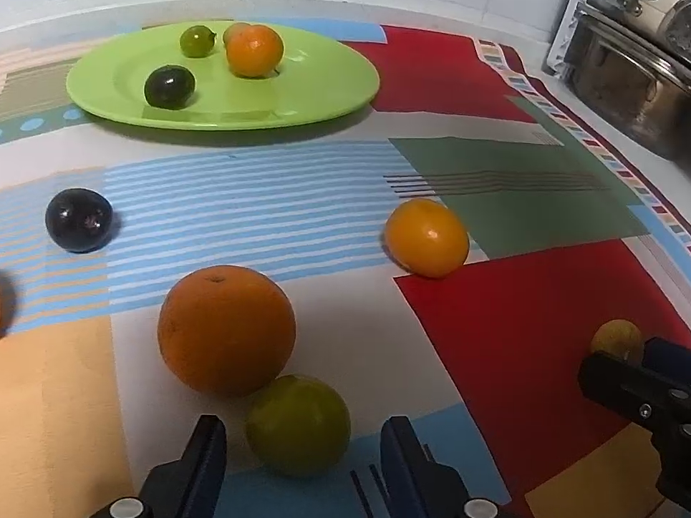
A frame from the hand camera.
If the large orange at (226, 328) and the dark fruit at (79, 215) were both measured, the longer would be the large orange.
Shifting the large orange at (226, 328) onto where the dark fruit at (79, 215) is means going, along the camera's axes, 0.066 metres left, 0.042 metres up and 0.036 metres forward.
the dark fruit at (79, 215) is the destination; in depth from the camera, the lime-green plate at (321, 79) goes closer
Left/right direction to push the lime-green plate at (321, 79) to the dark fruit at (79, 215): left.
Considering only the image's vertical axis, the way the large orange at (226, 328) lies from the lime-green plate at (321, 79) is down.
